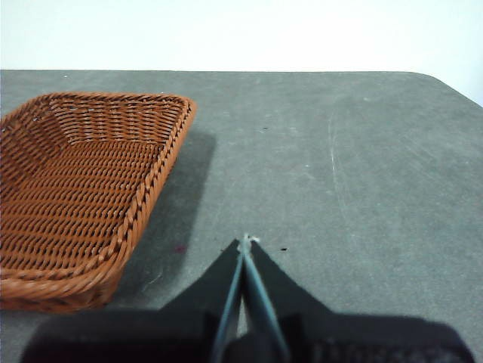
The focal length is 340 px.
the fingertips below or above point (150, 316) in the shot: above
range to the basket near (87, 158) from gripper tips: 313 mm
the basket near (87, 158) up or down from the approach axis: down
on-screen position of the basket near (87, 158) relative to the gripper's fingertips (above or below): above
